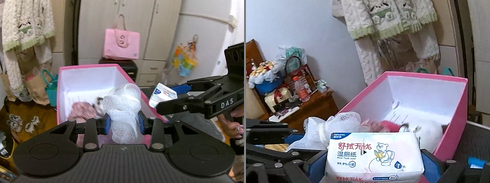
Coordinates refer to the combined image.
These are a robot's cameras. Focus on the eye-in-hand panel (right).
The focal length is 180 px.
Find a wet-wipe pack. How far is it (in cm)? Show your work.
Location: (373, 157)
Edges: (327, 158), (421, 158)
Size in pixels = 421 - 327 = 94 px
Physical size ≈ 7.2 cm
Distance = focal length · physical size / size in pixels = 180 · 7.2 / 94 = 13.8 cm
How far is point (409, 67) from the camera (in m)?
1.18
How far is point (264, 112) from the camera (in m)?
1.10
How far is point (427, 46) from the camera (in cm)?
112.5
